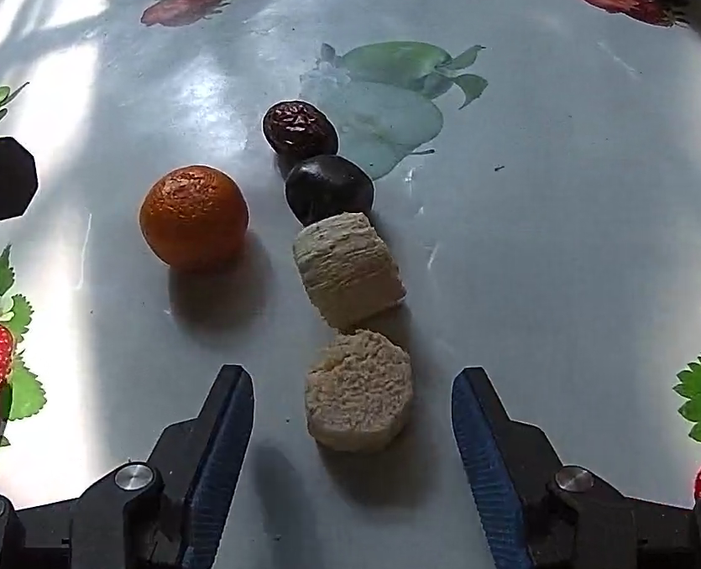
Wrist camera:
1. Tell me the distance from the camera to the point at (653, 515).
Approximately 0.071 m
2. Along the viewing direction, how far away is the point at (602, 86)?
Approximately 0.184 m
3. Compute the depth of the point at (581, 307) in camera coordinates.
Approximately 0.135 m
